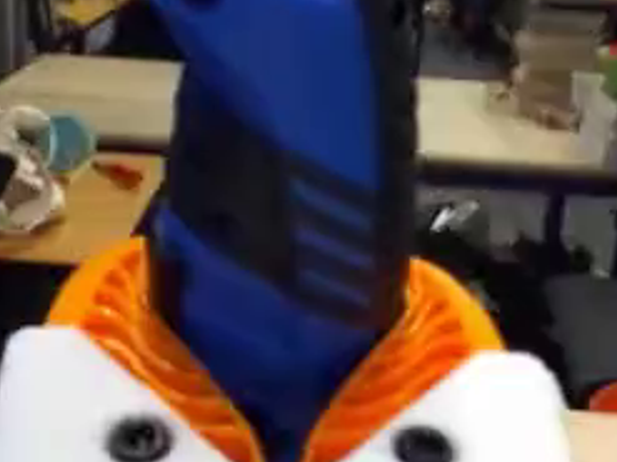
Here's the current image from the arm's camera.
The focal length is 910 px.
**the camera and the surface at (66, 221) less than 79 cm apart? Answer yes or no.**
No.

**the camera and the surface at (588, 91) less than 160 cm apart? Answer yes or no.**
No.

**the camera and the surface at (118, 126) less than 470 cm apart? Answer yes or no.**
Yes.

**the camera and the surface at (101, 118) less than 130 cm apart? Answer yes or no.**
No.

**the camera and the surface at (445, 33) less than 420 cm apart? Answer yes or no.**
No.

